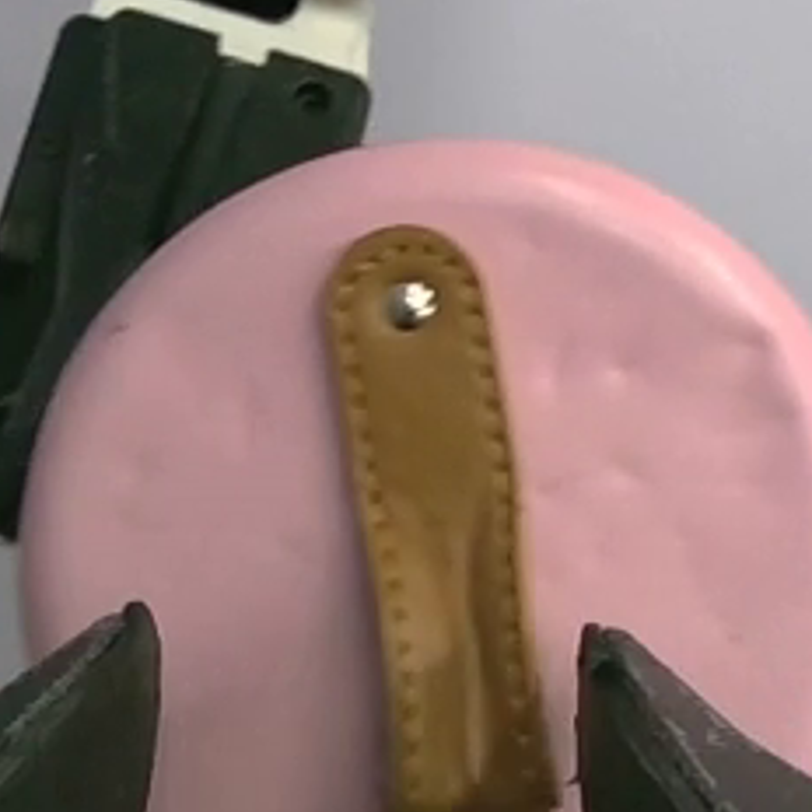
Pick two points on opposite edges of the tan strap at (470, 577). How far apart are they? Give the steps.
Physical size ≈ 1.6 cm
Opposite edges: (376, 589), (522, 572)
Apparent size = √((522 − 376)² + (589 − 572)²) = 147 px
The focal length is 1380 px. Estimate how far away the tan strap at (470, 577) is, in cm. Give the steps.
Depth = focal length × physical size / apparent size = 1380 × 1.6 / 147 = 15.0 cm
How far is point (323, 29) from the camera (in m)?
0.280
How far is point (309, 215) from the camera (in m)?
0.161
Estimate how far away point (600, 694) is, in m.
0.130
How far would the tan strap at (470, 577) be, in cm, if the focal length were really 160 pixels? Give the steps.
Depth = focal length × physical size / apparent size = 160 × 1.6 / 147 = 1.7 cm
